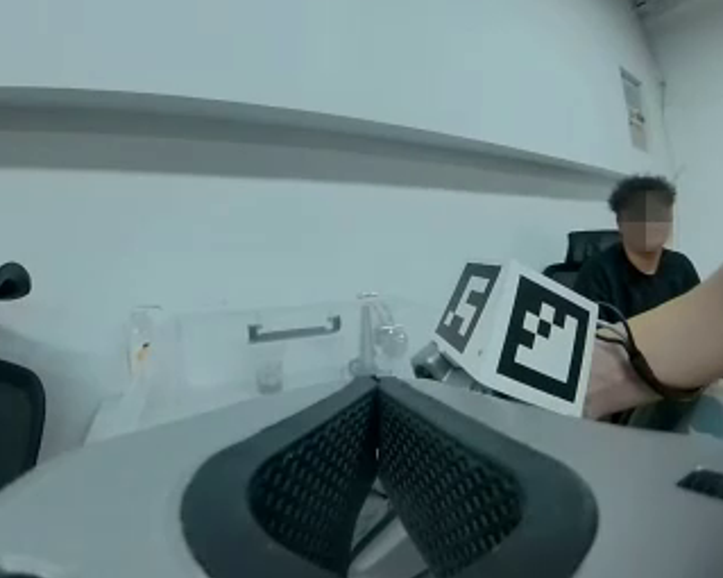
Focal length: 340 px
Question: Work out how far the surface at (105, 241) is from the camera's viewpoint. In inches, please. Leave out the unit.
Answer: 29.3

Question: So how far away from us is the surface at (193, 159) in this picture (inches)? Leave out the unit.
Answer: 31.7

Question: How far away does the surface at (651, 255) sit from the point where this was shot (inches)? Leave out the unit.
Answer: 39.7

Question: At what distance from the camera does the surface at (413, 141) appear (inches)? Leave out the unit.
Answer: 40.9

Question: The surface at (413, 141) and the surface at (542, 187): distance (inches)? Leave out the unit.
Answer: 30.4

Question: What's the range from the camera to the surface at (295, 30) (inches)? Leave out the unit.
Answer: 28.1

